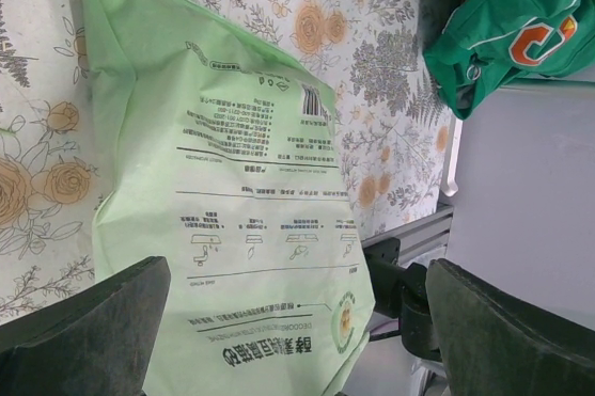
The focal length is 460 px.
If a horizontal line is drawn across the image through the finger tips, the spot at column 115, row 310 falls below it.
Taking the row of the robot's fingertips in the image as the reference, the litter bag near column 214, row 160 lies above it.
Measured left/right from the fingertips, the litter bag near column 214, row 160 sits 52 mm left.
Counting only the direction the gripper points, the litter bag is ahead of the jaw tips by 115 mm.
